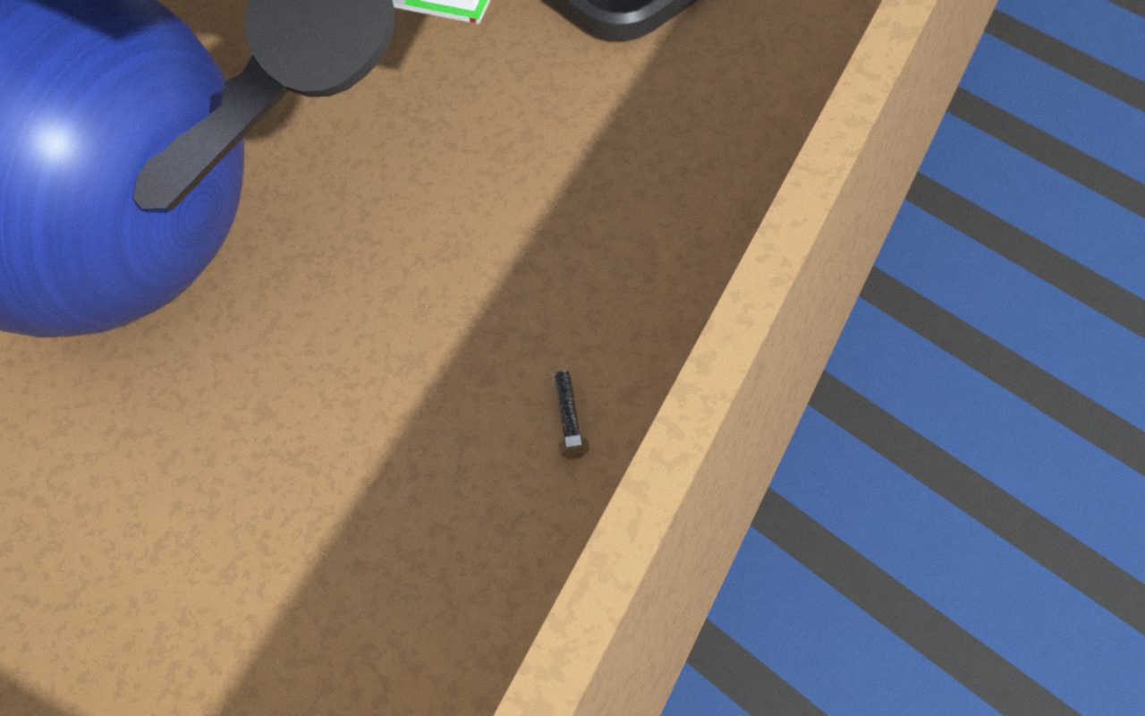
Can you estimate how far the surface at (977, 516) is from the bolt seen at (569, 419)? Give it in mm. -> approximately 73 mm
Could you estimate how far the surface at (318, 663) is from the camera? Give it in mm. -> approximately 195 mm
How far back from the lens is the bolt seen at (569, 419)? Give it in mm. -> approximately 213 mm
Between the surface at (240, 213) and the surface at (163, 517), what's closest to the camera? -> the surface at (163, 517)
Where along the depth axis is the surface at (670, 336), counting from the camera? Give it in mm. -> approximately 226 mm
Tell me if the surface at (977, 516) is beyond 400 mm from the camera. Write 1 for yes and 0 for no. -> 0
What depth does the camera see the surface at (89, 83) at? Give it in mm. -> approximately 186 mm
